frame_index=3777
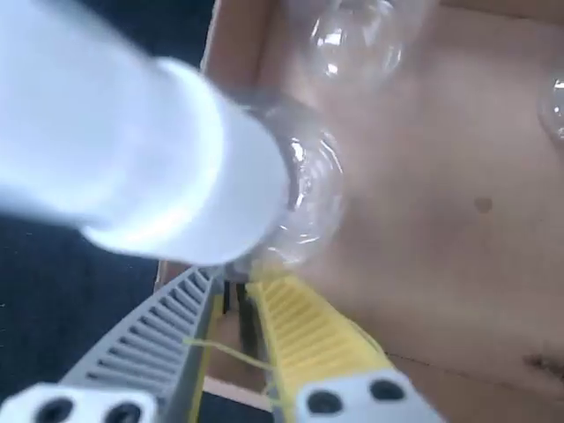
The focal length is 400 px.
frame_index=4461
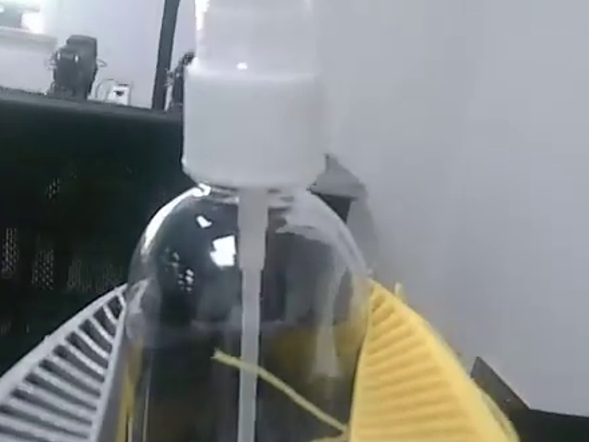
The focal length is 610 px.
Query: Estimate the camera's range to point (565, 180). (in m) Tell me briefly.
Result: Somewhere near 0.994m.
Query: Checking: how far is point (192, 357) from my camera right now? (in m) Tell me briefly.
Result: Roughly 0.102m from the viewpoint.
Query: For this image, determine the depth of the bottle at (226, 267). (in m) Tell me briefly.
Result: Close to 0.100m.
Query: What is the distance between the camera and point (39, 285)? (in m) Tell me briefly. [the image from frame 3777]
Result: 0.197m, roughly.
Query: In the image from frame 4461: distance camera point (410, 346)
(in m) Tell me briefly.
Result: 0.105m, roughly.
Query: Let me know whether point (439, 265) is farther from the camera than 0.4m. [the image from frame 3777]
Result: No
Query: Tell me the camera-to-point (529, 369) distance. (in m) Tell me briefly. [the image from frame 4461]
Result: About 1.076m from the camera.
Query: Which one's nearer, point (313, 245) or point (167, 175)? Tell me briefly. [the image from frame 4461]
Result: Point (313, 245).
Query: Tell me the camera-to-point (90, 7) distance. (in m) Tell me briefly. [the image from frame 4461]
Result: Depth: 1.435m.
